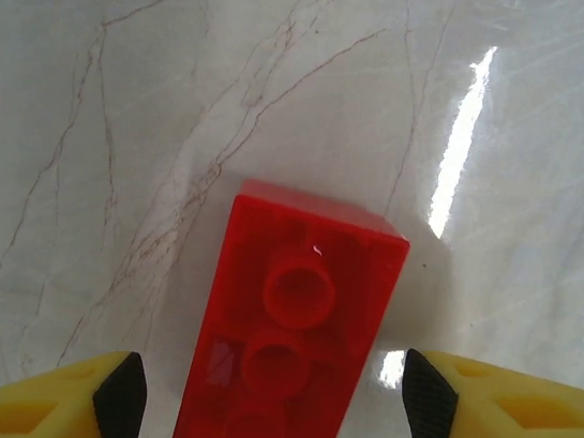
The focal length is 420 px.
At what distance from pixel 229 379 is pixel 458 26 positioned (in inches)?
3.35

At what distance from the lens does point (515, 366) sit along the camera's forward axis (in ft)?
0.355

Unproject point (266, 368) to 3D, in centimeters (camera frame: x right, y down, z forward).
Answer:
(-0.5, 2.9, 8.2)

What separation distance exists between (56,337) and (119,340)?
1.6cm

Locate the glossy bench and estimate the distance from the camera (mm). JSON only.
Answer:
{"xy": [62, 117], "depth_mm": 88}

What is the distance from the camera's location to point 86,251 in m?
0.096

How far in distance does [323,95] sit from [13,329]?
9.3cm

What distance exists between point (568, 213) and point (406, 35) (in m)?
0.055

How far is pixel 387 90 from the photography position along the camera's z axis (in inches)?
3.54

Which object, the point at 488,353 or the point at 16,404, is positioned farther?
the point at 488,353

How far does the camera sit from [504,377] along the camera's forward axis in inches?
2.99

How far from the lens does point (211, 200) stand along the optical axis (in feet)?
0.309

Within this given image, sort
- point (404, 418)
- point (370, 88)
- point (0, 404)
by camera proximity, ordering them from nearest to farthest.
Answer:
point (0, 404)
point (370, 88)
point (404, 418)

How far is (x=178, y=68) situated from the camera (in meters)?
0.087

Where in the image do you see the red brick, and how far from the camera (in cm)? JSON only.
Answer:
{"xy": [282, 352], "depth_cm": 8.2}

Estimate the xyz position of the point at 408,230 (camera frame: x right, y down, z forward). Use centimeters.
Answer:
(2.7, 0.3, 9.8)

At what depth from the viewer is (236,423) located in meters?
0.085

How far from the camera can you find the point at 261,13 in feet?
0.279

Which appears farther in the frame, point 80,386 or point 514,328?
point 514,328
